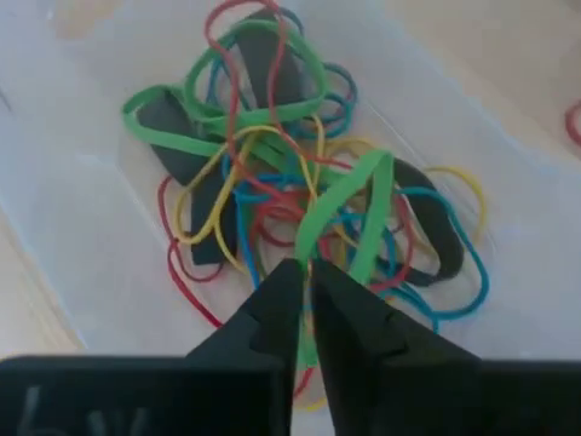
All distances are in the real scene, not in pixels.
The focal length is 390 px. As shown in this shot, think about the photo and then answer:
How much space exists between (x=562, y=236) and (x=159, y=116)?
18.1 centimetres

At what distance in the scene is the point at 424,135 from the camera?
18.2 cm

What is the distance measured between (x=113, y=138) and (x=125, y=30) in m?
0.06

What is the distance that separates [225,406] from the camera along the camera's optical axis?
34 mm

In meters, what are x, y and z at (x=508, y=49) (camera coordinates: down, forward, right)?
(-0.076, 0.181, 0.099)

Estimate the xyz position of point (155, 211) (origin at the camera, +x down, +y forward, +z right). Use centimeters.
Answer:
(-0.3, 19.6, -6.9)

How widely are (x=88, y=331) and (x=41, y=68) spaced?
15.4cm

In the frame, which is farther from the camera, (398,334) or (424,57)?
(424,57)

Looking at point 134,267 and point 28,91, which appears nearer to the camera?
point 134,267

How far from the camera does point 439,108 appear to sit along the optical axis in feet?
0.60

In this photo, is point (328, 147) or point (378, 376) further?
point (328, 147)

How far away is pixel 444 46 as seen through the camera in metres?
0.19

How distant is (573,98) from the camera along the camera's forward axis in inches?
6.86

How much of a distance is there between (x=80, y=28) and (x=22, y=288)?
15.1 centimetres

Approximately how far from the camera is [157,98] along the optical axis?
0.19 m

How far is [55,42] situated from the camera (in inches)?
8.70

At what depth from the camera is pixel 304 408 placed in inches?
6.73
